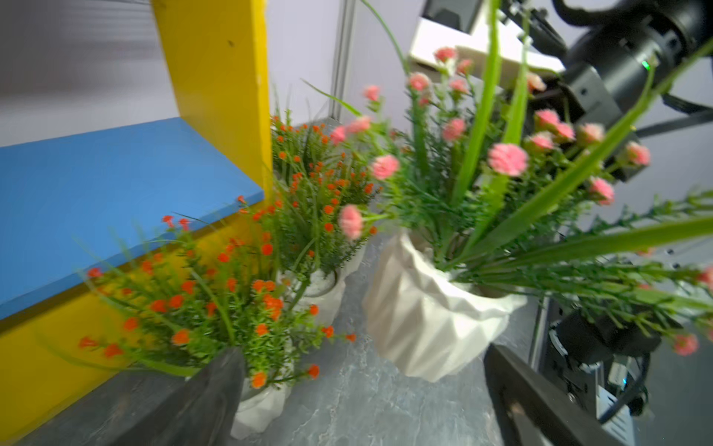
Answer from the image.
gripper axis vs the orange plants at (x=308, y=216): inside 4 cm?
no
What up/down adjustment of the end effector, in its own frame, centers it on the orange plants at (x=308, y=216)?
down by 2.7 cm
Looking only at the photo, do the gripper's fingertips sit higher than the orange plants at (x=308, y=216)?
no
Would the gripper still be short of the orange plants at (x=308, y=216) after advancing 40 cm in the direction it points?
no
